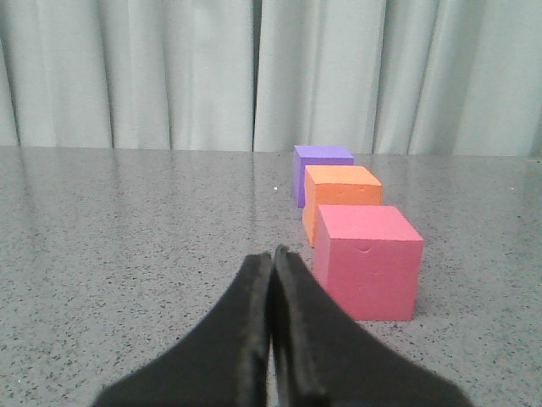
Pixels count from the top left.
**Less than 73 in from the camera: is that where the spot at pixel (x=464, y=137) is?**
yes

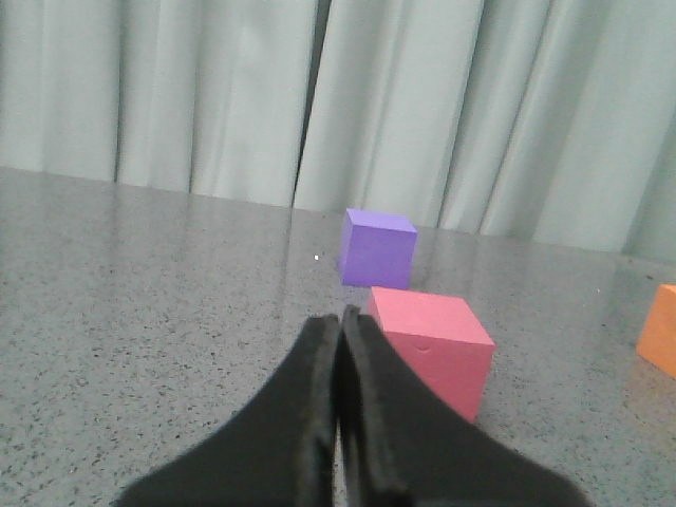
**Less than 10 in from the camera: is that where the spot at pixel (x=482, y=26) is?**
no

